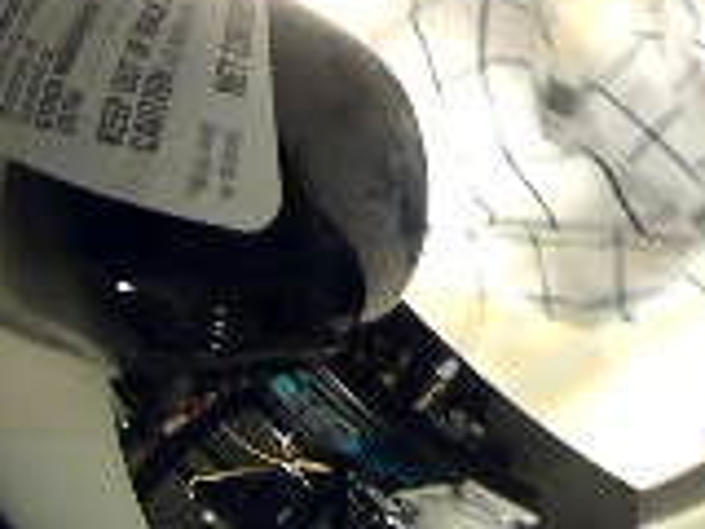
What's the distance from my viewpoint to the spot at 676,134?
Its depth is about 12.6 centimetres.
The spot at 535,81 or the spot at 575,19: which one is nearer the camera?
The spot at 535,81 is nearer the lens.
Between the spot at 535,403 and the spot at 535,174, what's closest to the camera?
The spot at 535,174, it seems.
checking depth order, the spot at 403,24 or the spot at 456,328 nearer the camera?
It looks like the spot at 403,24 is nearer.
How far is the spot at 535,174 away from the spot at 456,328?
They're about 23.8 centimetres apart.
I want to know how far the spot at 403,24 is from the spot at 676,134.
approx 21.2 centimetres
What's the spatial distance between the spot at 535,81 and the spot at 575,19?
My estimate is 11.9 centimetres.
